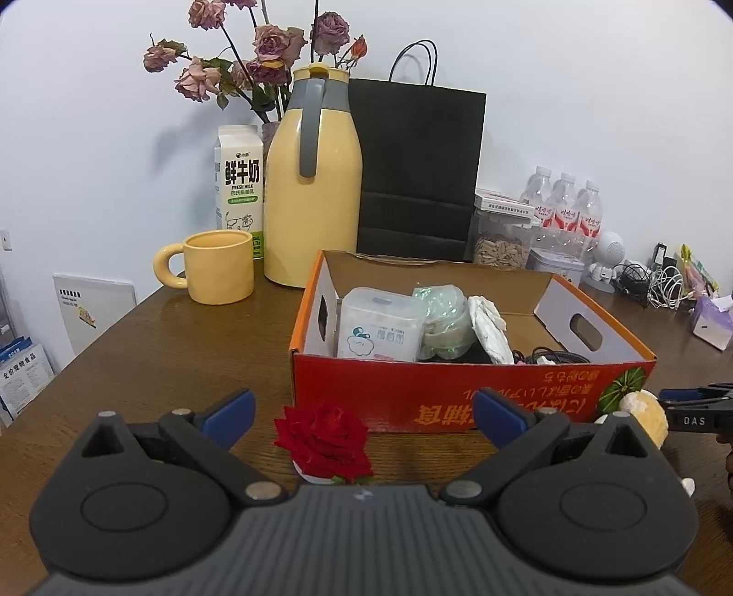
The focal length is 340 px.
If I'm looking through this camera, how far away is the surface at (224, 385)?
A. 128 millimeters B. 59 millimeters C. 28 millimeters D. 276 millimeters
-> D
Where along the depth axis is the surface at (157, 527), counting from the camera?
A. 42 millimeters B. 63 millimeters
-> A
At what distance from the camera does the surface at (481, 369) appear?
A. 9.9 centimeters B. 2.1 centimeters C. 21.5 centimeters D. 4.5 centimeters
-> C
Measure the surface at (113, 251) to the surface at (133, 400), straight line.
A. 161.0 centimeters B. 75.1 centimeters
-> B
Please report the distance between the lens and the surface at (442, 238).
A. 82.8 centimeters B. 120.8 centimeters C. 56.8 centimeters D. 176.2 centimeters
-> C
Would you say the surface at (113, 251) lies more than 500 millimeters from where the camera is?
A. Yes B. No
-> A
